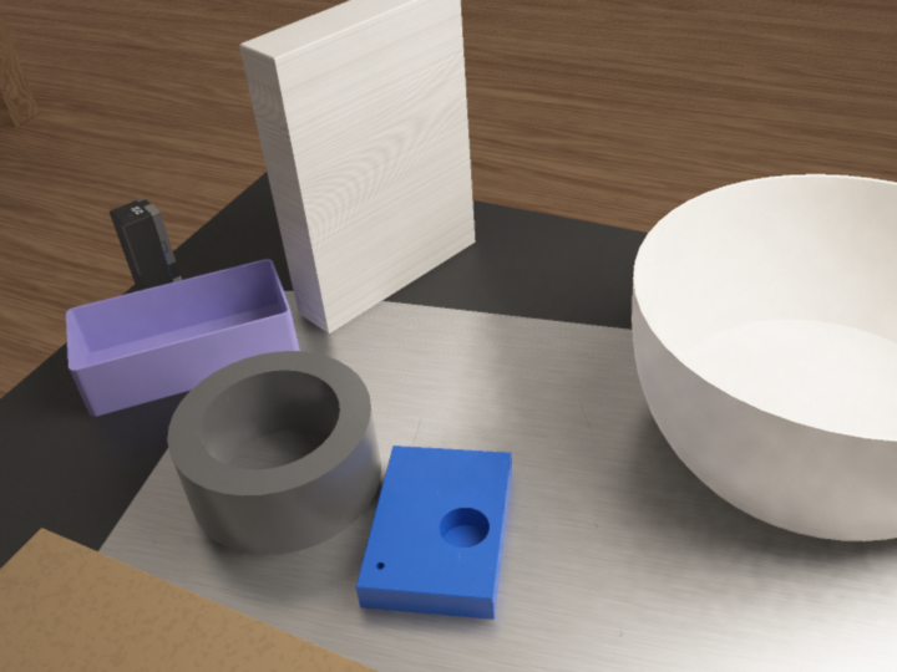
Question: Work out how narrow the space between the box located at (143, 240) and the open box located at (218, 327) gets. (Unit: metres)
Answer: 0.011 metres

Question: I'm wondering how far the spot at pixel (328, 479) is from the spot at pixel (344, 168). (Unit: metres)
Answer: 0.206 metres

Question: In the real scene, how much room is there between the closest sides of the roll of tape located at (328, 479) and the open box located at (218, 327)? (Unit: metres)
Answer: 0.043 metres

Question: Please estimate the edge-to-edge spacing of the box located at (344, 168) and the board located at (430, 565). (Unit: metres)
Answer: 0.133 metres

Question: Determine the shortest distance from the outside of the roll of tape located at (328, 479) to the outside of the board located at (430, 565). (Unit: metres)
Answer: 0.007 metres

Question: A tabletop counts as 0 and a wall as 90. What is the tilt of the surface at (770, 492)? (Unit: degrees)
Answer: 78 degrees

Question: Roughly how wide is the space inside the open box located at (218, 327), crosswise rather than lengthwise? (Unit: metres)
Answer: 0.063 metres

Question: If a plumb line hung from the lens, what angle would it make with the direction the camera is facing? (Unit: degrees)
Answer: 50 degrees

